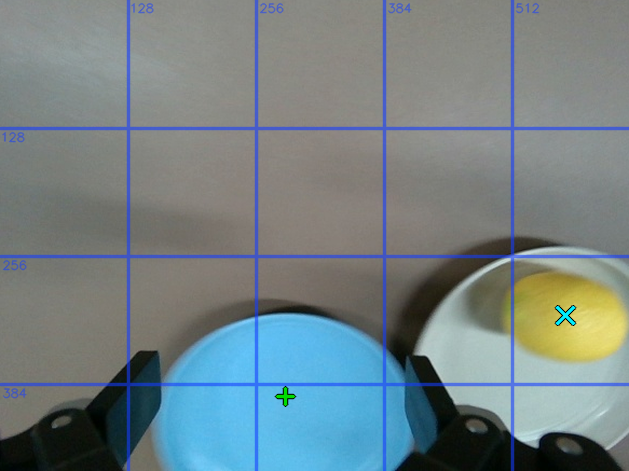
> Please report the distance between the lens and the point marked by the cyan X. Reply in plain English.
From the lens, the point marked by the cyan X is about 268 millimetres away.
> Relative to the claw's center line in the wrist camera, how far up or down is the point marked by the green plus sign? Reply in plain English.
Seen from the wrist camera, the point marked by the green plus sign sits off the gripper axis vertically, at 95 millimetres down.
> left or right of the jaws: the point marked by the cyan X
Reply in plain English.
Aligning the TCP with the point marked by the cyan X requires a shift to the right.
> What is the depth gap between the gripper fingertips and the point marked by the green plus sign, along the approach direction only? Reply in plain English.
Ignoring sideways offset, the point marked by the green plus sign is ahead of the fingertips along the gripper's axis by 161 millimetres.
